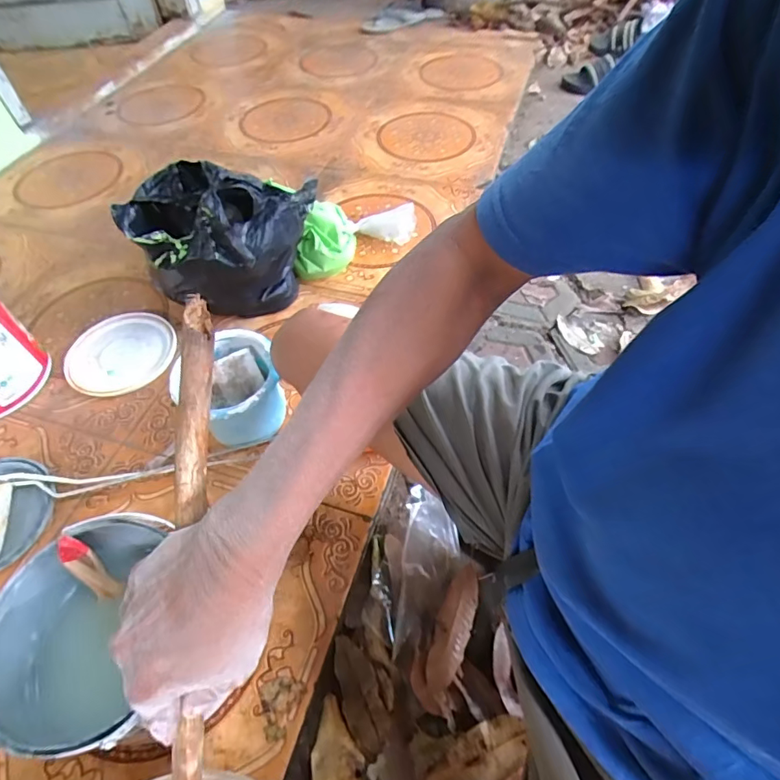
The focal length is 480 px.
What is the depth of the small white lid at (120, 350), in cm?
83.1
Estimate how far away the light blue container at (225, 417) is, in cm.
68.2
